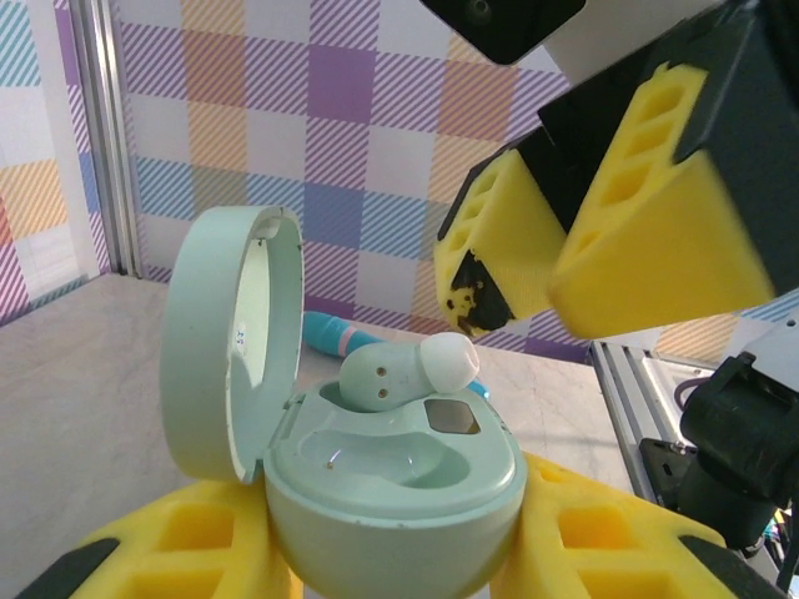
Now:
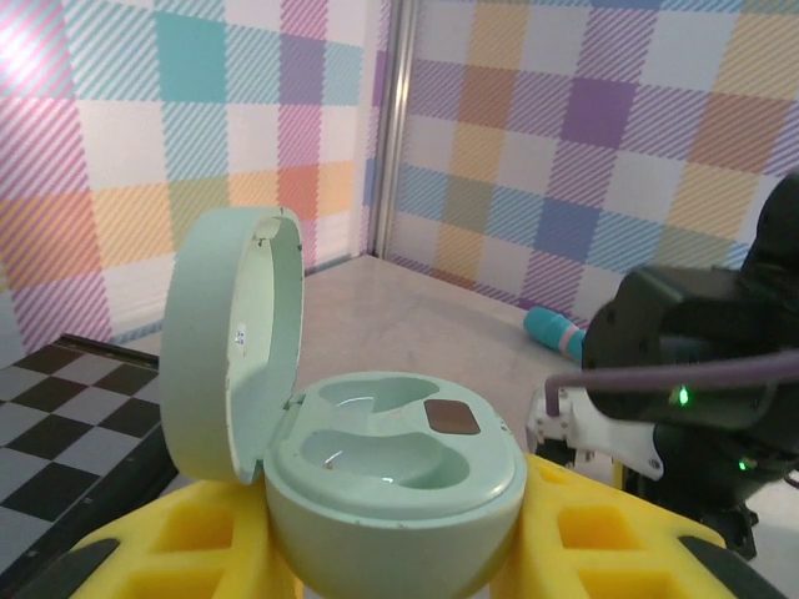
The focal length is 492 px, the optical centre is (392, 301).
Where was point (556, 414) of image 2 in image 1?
hidden
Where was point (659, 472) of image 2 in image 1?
hidden
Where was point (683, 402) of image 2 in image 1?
hidden
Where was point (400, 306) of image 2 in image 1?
[148, 338]
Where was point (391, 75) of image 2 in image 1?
[85, 43]
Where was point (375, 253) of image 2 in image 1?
[121, 269]
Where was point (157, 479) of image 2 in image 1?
out of view
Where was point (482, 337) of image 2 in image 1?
hidden
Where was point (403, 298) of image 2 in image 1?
[154, 327]
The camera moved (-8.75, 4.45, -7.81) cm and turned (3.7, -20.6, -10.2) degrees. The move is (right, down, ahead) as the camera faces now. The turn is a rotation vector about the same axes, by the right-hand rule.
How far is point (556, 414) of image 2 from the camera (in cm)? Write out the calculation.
Same point in image 1: hidden, so can't triangulate
Depth by eye: about 29.6 cm
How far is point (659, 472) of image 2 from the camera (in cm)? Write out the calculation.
Same point in image 1: hidden, so can't triangulate
Depth by eye: about 27.3 cm
